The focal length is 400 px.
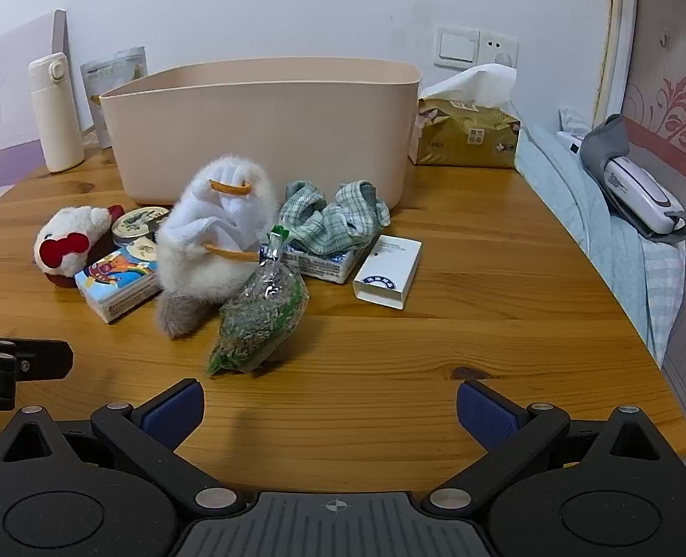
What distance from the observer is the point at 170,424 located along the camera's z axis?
0.100 m

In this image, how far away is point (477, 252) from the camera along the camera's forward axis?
0.306 meters

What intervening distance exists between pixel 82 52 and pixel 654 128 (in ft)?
3.931

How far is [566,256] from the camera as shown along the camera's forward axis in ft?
1.008

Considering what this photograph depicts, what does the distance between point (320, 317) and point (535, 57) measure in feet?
2.514

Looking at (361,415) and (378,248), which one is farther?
(378,248)

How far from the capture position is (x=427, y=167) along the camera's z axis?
44.8cm

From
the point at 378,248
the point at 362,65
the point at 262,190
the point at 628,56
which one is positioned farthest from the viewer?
the point at 628,56

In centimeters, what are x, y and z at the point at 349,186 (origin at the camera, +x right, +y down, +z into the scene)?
(0.4, -6.0, 25.7)

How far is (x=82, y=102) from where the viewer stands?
66.5 centimetres

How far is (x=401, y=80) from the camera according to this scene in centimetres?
41.3

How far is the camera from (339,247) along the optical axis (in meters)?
0.253

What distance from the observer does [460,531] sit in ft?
0.158

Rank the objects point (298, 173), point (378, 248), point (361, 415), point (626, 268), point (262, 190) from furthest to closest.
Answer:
point (626, 268) > point (298, 173) > point (378, 248) > point (262, 190) > point (361, 415)

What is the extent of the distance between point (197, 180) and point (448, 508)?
0.715ft

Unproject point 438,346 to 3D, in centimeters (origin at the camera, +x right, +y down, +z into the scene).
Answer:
(5.5, 3.9, 22.4)

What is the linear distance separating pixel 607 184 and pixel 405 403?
495mm

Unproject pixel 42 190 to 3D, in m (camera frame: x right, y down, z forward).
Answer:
(-0.409, -0.125, 0.420)

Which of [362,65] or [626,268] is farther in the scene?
[626,268]

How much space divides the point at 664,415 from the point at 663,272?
398 mm

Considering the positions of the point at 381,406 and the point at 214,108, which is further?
the point at 214,108

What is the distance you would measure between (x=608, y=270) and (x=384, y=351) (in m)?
0.416

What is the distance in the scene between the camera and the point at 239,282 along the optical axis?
0.224 m
